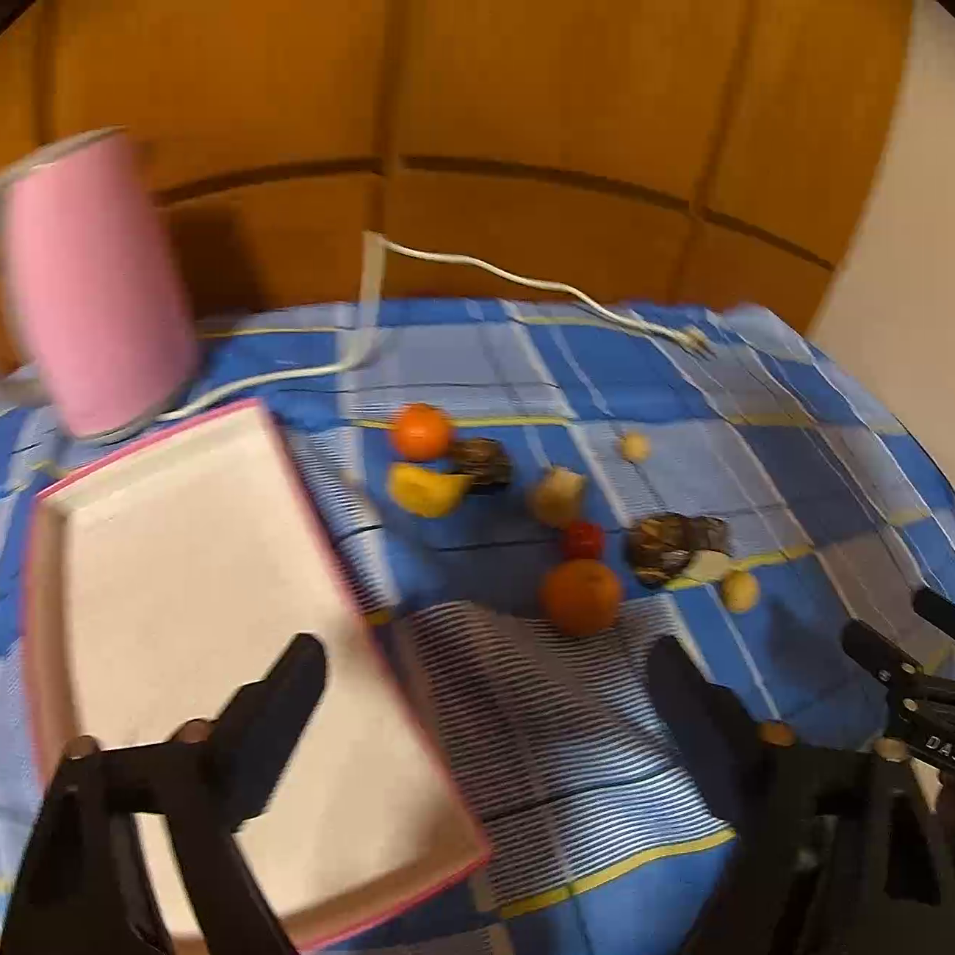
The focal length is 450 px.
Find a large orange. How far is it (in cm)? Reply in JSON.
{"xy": [581, 591], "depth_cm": 22.0}
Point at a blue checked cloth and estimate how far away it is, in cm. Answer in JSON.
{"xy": [609, 850], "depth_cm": 15.9}
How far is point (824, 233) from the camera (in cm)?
47.9
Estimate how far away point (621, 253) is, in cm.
48.1
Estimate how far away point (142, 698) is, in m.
0.166
